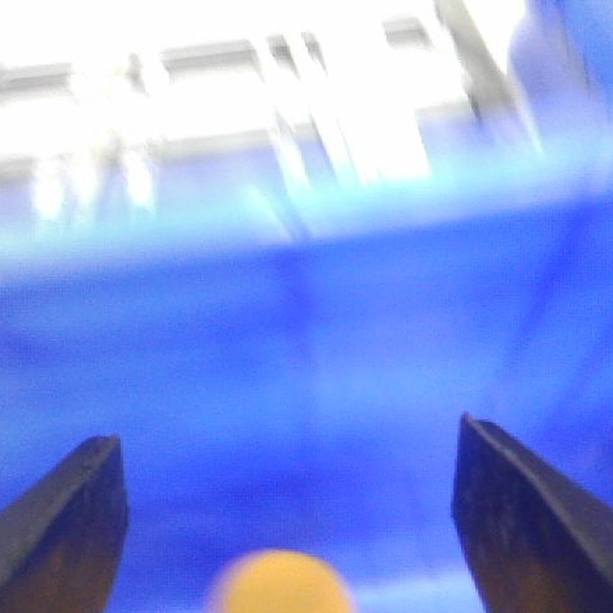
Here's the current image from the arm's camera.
Is the yellow button @ (x=273, y=588) within 1 inch of the gripper's line of approach?
[1] Yes
[2] No
2
How far must you still advance to be level with the yellow button @ (x=273, y=588)?
[1] 0.9 inches
[2] 1.8 inches
[3] 3.5 inches
2
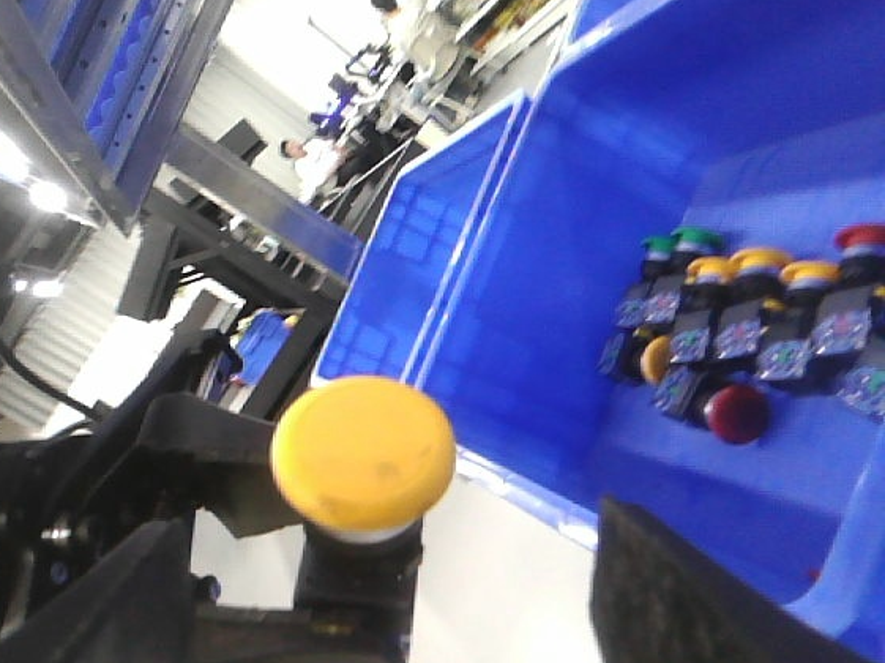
How far must you still advance to be level with the yellow button @ (x=365, y=452)?
[1] 1.1 inches
[2] 1.6 inches
2
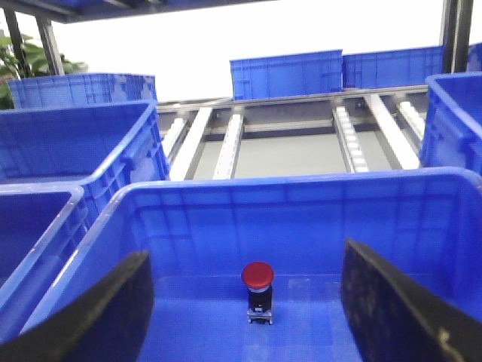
How far must you still advance to be level with the red button @ (x=258, y=274)?
[1] 17.6 inches
[2] 10.2 inches
2
